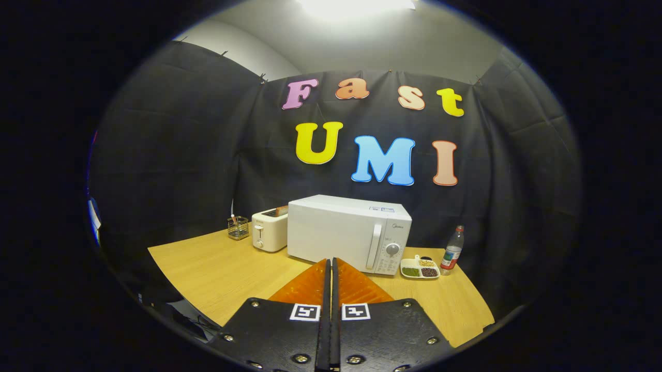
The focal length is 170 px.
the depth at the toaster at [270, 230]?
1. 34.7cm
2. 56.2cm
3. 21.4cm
2.

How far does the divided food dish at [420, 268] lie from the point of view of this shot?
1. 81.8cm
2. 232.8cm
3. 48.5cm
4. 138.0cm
3.

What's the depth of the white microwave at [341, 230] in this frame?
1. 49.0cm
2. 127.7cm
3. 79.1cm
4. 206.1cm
1.

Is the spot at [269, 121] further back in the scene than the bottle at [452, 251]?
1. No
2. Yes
2.

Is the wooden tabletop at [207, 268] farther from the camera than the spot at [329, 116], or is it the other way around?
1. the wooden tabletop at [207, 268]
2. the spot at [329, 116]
2.

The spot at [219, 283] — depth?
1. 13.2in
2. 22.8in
1.

